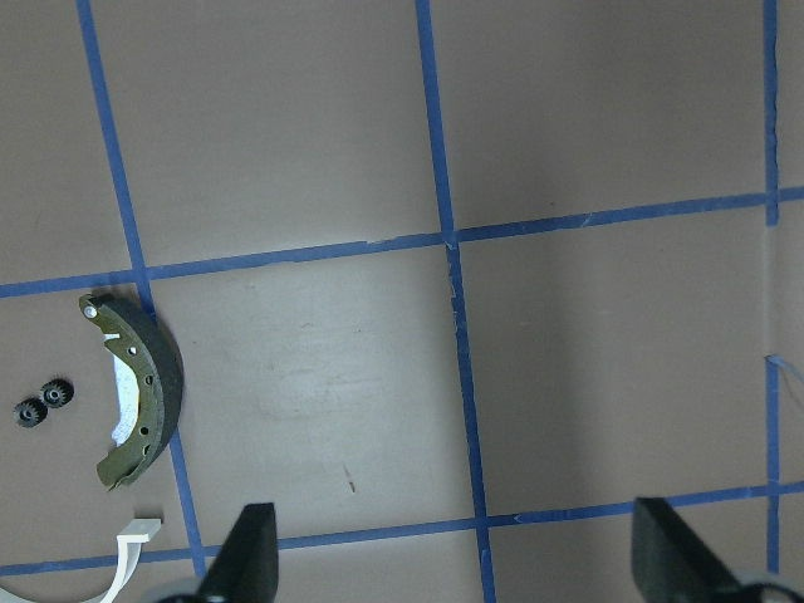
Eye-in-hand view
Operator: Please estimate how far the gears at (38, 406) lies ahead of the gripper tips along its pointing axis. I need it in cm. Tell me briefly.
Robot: Something like 29.9 centimeters.
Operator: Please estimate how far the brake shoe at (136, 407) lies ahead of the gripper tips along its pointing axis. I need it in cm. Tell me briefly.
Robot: Something like 29.0 centimeters.
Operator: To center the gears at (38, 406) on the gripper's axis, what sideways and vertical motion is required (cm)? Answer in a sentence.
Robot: It's 30.9 centimeters left and 5.9 centimeters down in the gripper's frame.
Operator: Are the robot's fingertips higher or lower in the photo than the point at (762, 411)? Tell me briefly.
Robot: In the photo, the robot's fingertips appear lower than the point at (762, 411).
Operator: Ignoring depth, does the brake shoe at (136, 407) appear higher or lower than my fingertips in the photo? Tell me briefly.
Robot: The brake shoe at (136, 407) is higher in the photo.
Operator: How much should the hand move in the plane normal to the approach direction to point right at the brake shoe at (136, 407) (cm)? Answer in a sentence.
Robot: You'd move 22.5 centimeters left and 5.7 centimeters down.
